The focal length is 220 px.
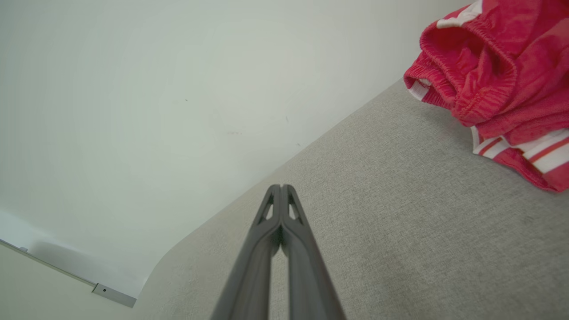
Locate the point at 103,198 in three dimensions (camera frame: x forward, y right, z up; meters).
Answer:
(0.553, -0.462, -0.104)

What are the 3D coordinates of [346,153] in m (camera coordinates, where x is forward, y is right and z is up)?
(0.315, 0.093, 0.008)

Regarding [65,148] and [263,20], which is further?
[65,148]

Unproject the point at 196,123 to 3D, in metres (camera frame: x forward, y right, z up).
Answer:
(0.462, -0.181, 0.075)

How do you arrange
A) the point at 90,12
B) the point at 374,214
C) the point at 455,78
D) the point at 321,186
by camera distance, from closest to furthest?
the point at 455,78 < the point at 374,214 < the point at 321,186 < the point at 90,12

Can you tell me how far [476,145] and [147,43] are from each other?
1.630ft

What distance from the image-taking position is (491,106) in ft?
0.408

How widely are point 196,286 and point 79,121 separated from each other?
411 millimetres

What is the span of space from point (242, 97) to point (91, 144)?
13.49 inches

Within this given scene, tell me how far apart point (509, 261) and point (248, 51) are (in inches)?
17.11

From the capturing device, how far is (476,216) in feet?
0.485

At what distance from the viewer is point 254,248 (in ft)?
0.218

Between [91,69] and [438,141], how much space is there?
57.2cm

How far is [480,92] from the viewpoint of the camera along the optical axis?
129mm

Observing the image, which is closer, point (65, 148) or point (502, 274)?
point (502, 274)

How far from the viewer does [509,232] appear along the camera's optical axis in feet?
0.422

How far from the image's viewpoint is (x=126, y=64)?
39.7 cm

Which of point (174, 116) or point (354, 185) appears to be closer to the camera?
point (354, 185)

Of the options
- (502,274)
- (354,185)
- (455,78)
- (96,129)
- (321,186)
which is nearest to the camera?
(502,274)

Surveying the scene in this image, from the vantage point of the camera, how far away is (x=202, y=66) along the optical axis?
0.412m

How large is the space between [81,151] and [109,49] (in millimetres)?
238

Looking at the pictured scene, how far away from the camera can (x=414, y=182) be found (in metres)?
0.202

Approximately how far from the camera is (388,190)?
21.7 centimetres
